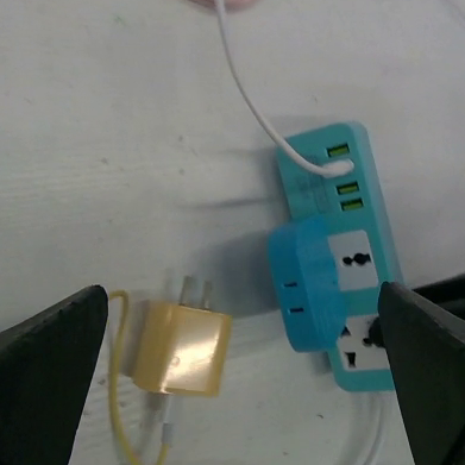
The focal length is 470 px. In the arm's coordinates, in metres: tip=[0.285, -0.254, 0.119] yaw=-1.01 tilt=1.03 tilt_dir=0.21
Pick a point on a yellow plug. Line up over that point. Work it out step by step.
Yellow plug: at (183, 340)
Going straight down, the gripper lands at: (147, 277)
Gap right in the image ≈ 0.011 m
Gap up in the image ≈ -0.029 m
Image right, in the arm's axes = (cos(yaw), sin(yaw)) = (cos(-1.01), sin(-1.01)) = (0.532, -0.847)
Image up, in the arm's axes = (-sin(yaw), cos(yaw)) = (0.847, 0.532)
Move = gap right × image right + gap up × image up = 0.011 × (0.532, -0.847) + (-0.029) × (0.847, 0.532) = (-0.019, -0.025) m
Goal = tip + move = (0.285, -0.254) + (-0.019, -0.025) = (0.266, -0.279) m
Distance to move = √((-0.019)² + (-0.025)²) = 0.031 m
Lined up to begin with (within 0.02 m)? 0.031 ≥ 0.02, so no
